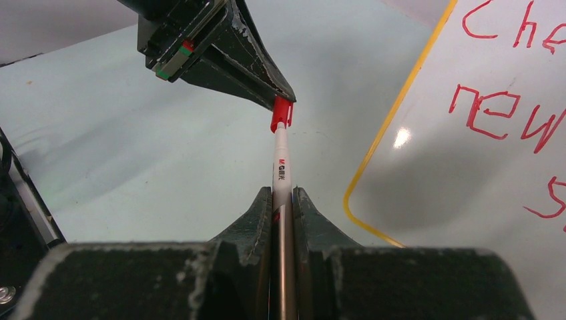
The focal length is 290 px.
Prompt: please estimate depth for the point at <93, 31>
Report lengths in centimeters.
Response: From where the picture was taken, the point at <93, 31> is about 50.4 cm away.

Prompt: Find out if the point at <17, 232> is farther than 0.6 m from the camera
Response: no

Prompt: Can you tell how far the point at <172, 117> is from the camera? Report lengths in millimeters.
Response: From the viewpoint of this photo, the point at <172, 117> is 387 mm away.

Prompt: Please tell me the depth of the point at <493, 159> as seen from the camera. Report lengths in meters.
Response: The depth of the point at <493, 159> is 0.261 m.

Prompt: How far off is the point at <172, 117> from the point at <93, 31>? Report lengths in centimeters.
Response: In the real scene, the point at <93, 31> and the point at <172, 117> are separated by 28.0 cm, point to point.

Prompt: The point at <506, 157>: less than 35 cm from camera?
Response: yes

